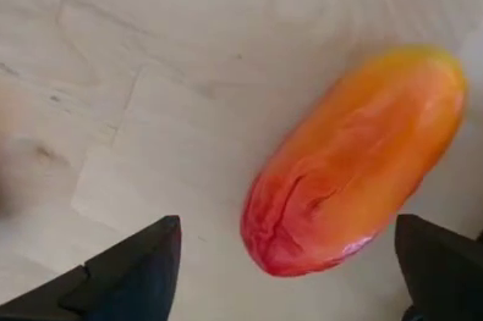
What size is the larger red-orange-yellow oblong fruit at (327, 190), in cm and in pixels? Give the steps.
Actual span ≈ 11.3 cm
Opposite edges: (264, 268), (443, 52)
Span in pixels = √((443 − 264)² + (268 − 52)²) = 281 px
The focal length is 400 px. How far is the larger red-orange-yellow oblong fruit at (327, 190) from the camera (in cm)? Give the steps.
Distance from the camera = focal length × actual span / span in pixels = 400 × 11.3 / 281 = 16.1 cm
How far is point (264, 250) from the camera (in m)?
0.171
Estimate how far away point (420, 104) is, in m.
0.144
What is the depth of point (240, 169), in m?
0.207
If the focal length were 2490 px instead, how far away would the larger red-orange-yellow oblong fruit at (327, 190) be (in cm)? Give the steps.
Distance from the camera = focal length × actual span / span in pixels = 2490 × 11.3 / 281 = 100.1 cm
